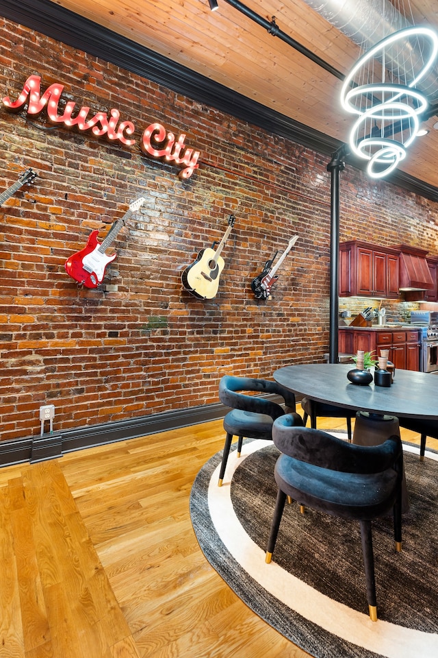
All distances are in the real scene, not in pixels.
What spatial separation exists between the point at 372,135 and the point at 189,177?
114 inches

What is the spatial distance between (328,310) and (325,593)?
3.87 meters

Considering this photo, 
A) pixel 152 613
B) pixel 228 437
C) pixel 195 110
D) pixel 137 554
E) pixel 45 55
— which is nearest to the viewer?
pixel 152 613

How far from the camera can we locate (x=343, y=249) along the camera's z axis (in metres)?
4.91

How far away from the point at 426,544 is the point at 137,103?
13.5 feet

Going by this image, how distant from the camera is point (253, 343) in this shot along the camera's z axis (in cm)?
398

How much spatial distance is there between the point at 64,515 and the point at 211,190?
10.8ft

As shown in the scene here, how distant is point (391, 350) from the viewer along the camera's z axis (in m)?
4.83

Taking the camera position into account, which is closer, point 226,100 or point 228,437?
point 228,437

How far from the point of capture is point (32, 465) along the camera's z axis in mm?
2500

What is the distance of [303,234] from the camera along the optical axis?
4426 mm

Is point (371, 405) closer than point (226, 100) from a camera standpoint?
Yes

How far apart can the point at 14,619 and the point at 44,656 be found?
23cm

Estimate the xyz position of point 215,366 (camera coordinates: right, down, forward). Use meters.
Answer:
(-0.04, 0.44, 3.68)

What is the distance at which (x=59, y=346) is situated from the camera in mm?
2730

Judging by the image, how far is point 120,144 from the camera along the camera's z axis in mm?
2967

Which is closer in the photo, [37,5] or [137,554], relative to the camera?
[137,554]

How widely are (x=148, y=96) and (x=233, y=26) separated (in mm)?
979

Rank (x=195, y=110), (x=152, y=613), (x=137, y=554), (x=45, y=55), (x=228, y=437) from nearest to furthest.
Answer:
(x=152, y=613), (x=137, y=554), (x=228, y=437), (x=45, y=55), (x=195, y=110)

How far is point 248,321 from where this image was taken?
3934 mm

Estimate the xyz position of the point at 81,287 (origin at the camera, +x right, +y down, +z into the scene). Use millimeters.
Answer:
(-1242, -373, 2811)

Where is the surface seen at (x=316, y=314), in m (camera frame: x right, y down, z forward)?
(1.45, -0.21, 4.63)

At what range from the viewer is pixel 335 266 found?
4.59m
